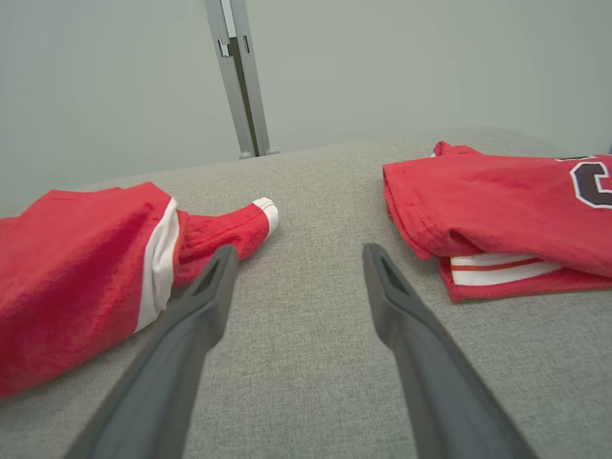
Of the pair the folded red shirt at <519, 204> and point <610, 60>, the one farther out is point <610, 60>.
The garment at <39, 287> appears at a camera distance of 157 mm.
Straight-line distance, the garment at <39, 287> to the folded red shirt at <519, 204>: 319 mm.
Point <560, 287> appears at a camera distance of 214 mm.
The z-distance from the camera to point <532, 231> is 214 mm.
